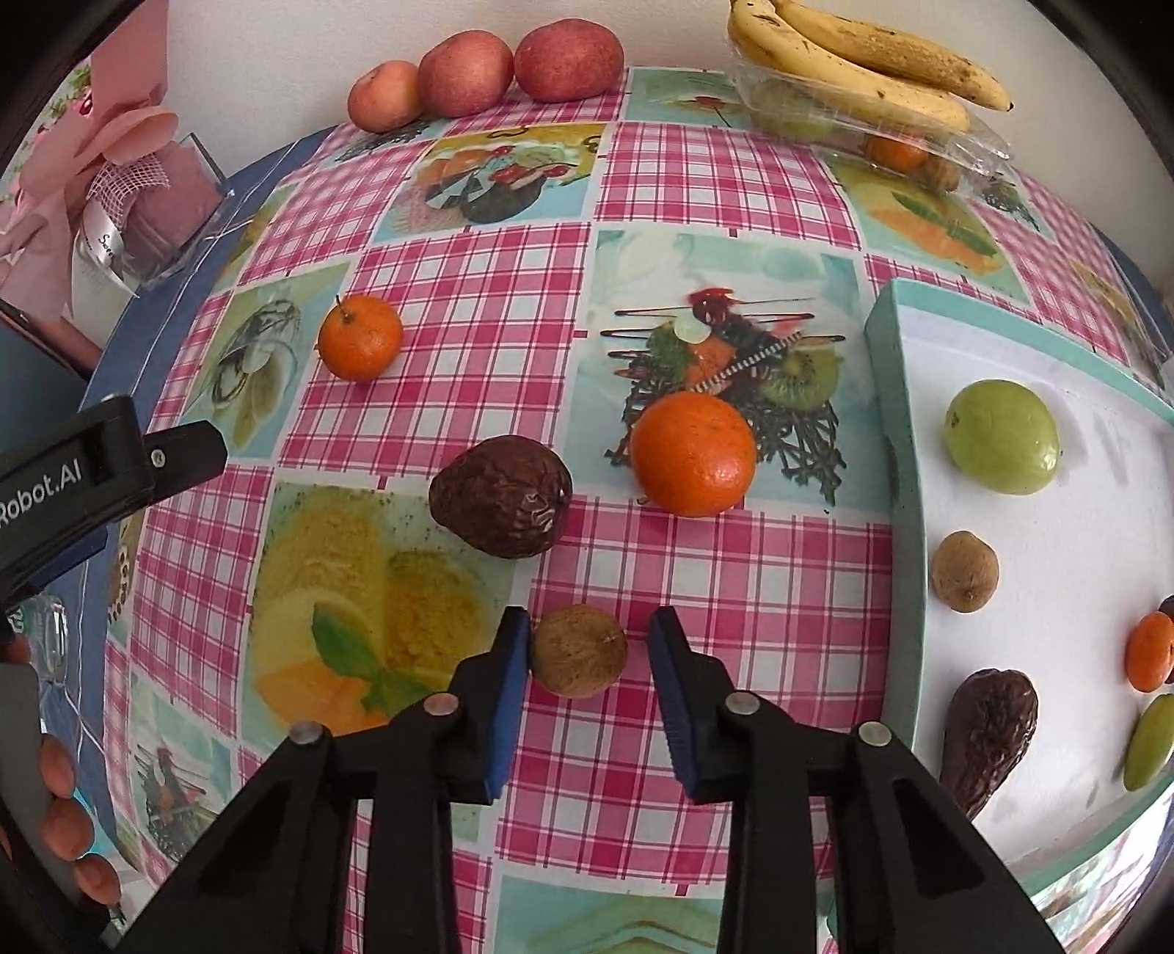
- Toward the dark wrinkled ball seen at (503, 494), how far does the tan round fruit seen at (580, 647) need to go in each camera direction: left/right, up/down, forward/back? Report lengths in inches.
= left: 0.8, up: 1.5, forward: 0.4
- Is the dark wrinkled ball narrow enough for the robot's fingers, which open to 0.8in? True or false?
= False.
